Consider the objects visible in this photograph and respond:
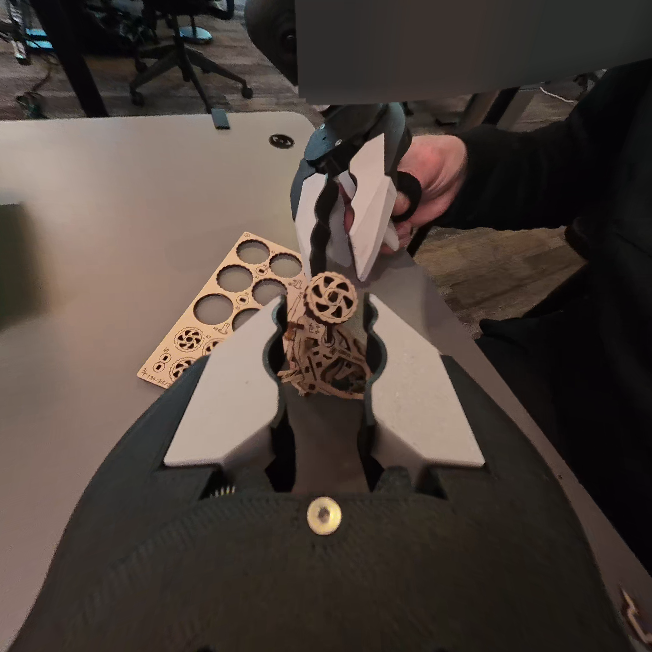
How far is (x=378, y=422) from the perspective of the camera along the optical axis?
0.230 ft

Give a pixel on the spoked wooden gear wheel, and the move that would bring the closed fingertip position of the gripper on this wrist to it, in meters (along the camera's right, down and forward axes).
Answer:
(331, 297), offset (0.003, -0.001, 0.001)

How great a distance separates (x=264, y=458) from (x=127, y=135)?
42.8 centimetres

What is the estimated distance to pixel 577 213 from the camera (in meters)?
0.29

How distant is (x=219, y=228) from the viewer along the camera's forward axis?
28.2 centimetres

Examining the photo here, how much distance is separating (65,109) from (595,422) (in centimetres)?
231.0

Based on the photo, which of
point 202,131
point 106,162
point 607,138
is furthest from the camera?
point 202,131

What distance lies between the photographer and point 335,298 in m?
0.15

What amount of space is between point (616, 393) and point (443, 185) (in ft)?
0.70

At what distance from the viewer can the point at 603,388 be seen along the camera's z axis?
22.5 centimetres

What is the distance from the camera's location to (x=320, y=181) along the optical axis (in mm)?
202

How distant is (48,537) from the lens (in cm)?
15.1

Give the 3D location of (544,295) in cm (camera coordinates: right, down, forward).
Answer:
(107.9, -15.0, 135.3)

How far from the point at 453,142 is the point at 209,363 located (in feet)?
0.87

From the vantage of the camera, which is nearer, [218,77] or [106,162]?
[106,162]

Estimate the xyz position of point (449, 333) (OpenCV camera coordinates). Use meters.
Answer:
(0.121, 0.007, 0.268)

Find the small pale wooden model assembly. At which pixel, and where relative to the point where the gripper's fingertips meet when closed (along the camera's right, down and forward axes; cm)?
(324, 356), offset (-0.1, 3.4, 1.4)

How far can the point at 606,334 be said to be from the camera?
21.9 centimetres

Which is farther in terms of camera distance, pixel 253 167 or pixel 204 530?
pixel 253 167
